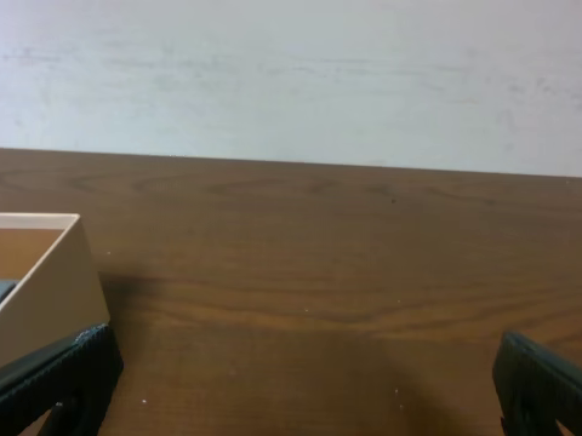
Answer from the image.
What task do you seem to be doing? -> I seem to be moving my open gripper over a table near a box, perhaps to pick something up or put it down.
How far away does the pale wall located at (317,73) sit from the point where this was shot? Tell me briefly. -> Depth: 53.9 cm.
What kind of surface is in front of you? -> A brown wooden tabletop
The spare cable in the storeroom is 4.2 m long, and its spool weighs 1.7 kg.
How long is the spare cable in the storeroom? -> The spare cable in the storeroom is 4.2 m long.
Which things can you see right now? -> I can see a tan box with something grey inside, a wooden surface, a pale wall and my two black gripper fingers.
